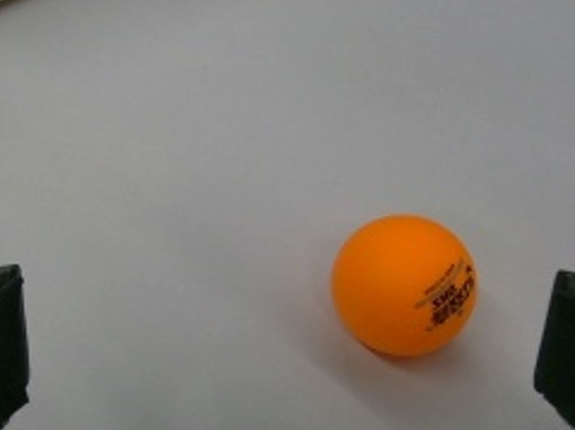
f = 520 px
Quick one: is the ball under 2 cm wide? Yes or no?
no
